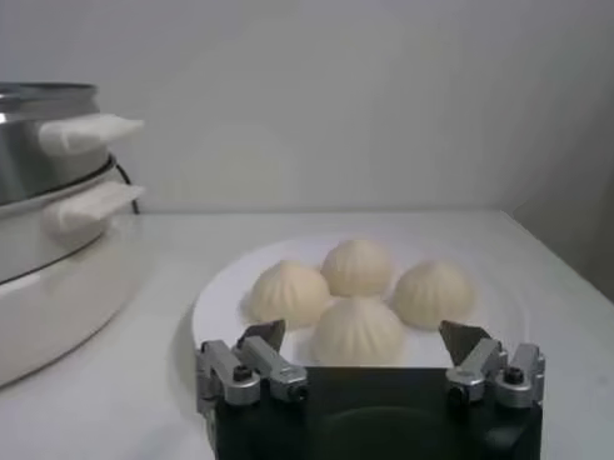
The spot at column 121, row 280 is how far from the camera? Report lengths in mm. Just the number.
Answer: 439
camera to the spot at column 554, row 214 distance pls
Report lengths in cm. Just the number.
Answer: 67.4
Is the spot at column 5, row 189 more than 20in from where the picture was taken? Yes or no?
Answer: no
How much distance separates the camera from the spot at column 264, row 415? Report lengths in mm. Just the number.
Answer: 137
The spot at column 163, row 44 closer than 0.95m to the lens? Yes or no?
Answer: yes
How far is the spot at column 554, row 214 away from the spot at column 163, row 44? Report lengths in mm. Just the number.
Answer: 686
